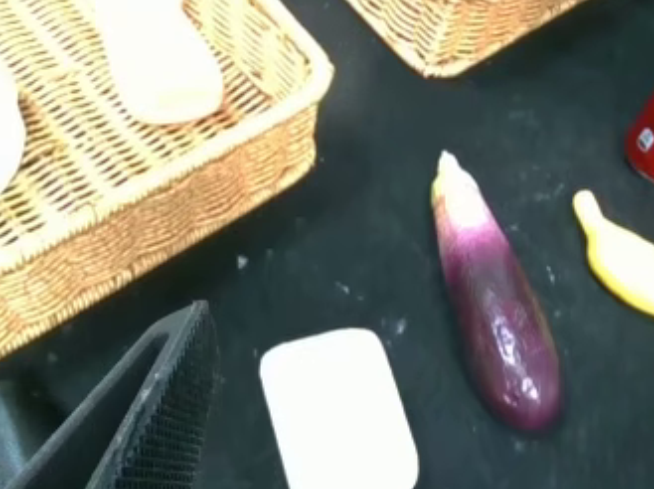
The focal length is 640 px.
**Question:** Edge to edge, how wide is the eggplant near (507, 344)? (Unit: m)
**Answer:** 0.040 m

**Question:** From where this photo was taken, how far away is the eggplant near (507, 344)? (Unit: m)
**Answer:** 0.316 m

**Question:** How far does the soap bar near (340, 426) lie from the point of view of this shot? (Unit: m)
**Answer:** 0.295 m

